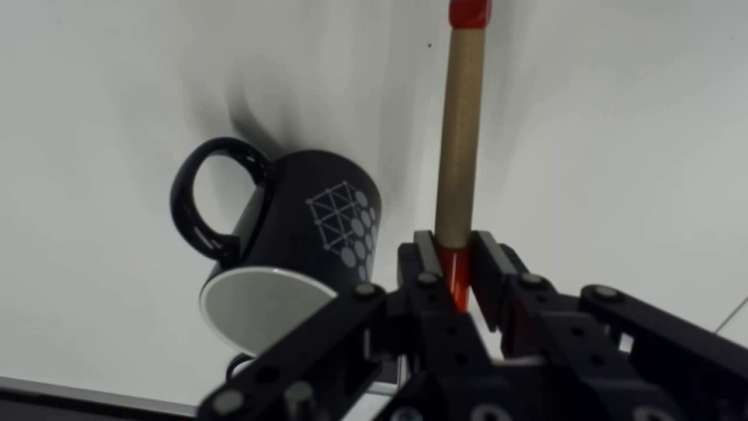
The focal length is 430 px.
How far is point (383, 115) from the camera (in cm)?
23.9
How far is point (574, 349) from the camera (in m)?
0.091
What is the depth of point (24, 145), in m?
0.284
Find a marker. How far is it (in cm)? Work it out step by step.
Location: (460, 140)
Edges: (440, 153), (476, 156)
Apparent span = √((476 - 440)² + (156 - 153)²) = 36 px
True span ≈ 1.3 cm
Depth = focal length · true span / apparent span = 430 · 1.3 / 36 = 15.5 cm
